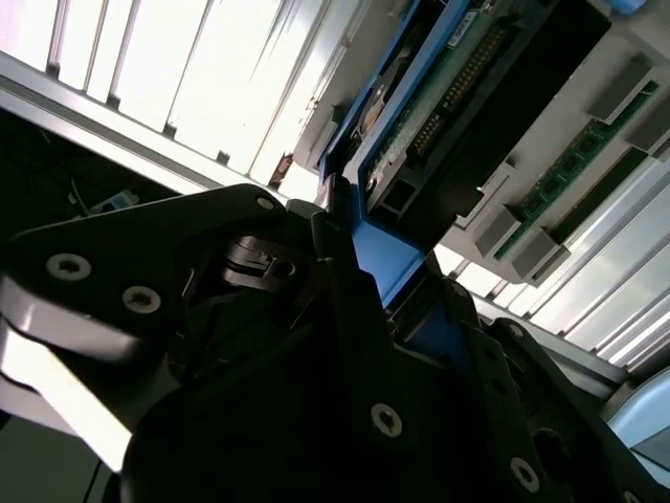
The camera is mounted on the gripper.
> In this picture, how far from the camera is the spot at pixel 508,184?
~0.278 meters
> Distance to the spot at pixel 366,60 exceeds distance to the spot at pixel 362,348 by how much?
~0.176 meters
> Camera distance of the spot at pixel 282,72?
~0.264 meters
